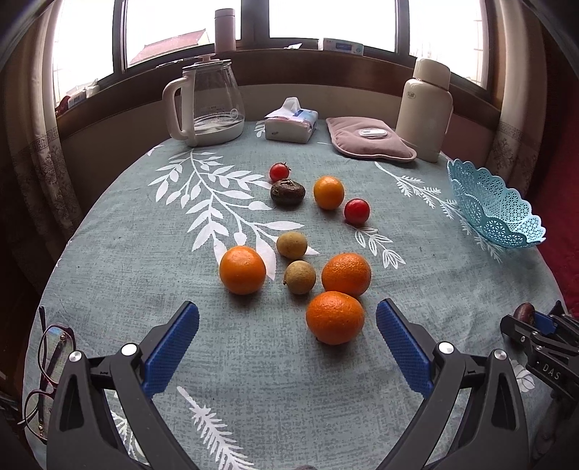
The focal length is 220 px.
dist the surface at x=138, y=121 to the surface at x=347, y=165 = 0.679 m.
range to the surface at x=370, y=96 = 0.565 m.
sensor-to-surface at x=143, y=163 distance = 0.352 m.
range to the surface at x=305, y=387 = 0.123 m.
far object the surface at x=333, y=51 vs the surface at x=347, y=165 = The surface at x=333, y=51.
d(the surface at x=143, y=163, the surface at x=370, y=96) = 0.661 m.
